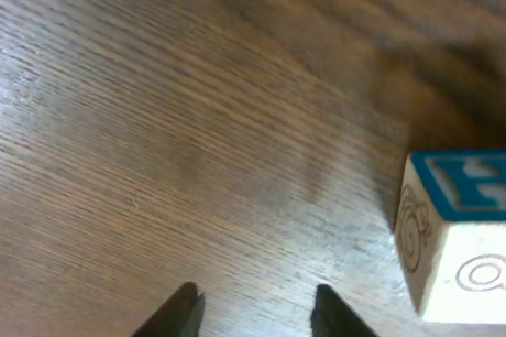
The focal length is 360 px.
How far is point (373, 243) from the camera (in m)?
0.112
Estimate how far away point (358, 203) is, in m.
0.105
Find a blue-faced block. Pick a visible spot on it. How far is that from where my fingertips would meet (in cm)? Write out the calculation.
Where the fingertips would meet: at (253, 302), depth ≈ 9.5 cm
Blue-faced block: at (497, 230), depth ≈ 6.8 cm
Ahead = object depth - fingertip depth = 6.8 - 9.5 = -2.7 cm
Right of the fingertips ≈ 4.7 cm
Down from the fingertips ≈ -2.3 cm
Straight-line distance = √(ahead² + right² + down²) = √((-2.7)² + 4.7² + (-2.3)²) = 5.9 cm
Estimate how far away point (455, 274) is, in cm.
7.6
